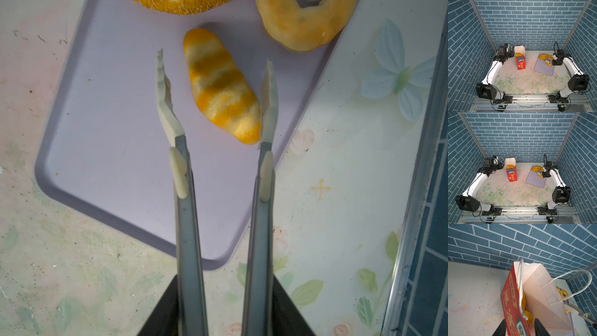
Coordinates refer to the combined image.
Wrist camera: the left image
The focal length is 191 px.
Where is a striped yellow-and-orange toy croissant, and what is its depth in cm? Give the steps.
Position in the image: (221, 87)
Edges: (195, 103), (243, 74)
Apparent span = sqrt((243 - 195)^2 + (103 - 74)^2) = 56 px
True span ≈ 5.8 cm
Depth = focal length * true span / apparent span = 191 * 5.8 / 56 = 19.8 cm
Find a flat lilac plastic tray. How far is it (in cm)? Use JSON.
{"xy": [109, 129], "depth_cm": 23.7}
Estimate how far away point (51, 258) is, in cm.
26.5
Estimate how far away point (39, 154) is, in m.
0.234
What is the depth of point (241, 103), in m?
0.196
